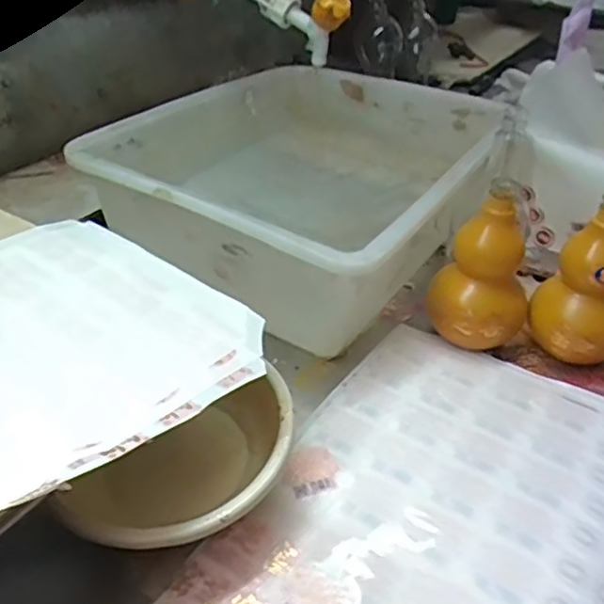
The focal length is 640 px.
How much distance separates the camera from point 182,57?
1127mm

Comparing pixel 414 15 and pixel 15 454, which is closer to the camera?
pixel 15 454

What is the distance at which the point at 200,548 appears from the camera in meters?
0.48

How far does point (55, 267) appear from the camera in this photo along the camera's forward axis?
52.2 centimetres

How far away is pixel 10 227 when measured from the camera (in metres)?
0.58

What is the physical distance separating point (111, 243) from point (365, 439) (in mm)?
281

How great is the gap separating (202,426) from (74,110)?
2.133 feet

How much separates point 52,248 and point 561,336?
49.1 cm

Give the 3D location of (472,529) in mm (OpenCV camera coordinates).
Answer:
(132, 176, 497)

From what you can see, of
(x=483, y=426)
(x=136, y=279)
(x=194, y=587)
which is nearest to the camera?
(x=194, y=587)

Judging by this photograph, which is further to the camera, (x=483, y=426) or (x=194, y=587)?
(x=483, y=426)

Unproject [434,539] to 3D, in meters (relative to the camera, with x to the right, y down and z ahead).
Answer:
(0.100, 0.181, 0.487)

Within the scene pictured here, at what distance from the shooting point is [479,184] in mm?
703

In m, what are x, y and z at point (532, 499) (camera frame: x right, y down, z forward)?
(0.186, 0.159, 0.518)

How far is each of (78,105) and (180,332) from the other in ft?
2.17

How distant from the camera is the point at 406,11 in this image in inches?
44.86

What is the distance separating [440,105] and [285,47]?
50.9 centimetres

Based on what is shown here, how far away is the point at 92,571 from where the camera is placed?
0.46 meters

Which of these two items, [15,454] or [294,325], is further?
[294,325]

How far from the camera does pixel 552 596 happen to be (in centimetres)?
45.1

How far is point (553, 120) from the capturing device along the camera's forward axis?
77.1cm

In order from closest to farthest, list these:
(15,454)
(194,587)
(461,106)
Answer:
(15,454) < (194,587) < (461,106)

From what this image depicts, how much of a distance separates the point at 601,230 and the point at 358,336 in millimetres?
260
